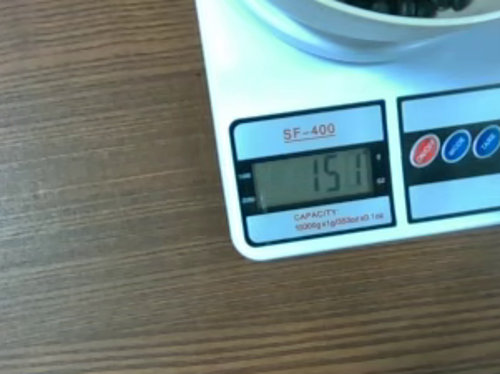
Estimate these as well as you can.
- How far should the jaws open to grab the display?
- 2 cm
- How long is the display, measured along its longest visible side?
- 5 cm
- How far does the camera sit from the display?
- 24 cm
